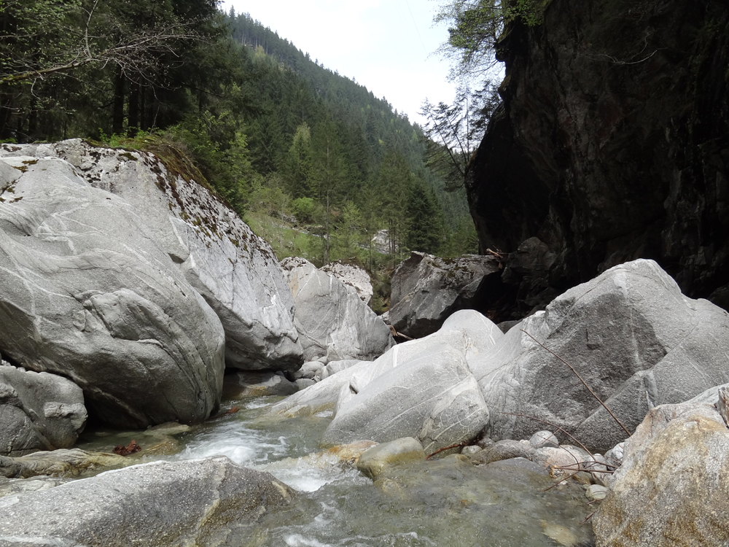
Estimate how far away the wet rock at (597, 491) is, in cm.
434.0
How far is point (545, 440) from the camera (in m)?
5.609
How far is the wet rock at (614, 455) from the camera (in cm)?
475.0
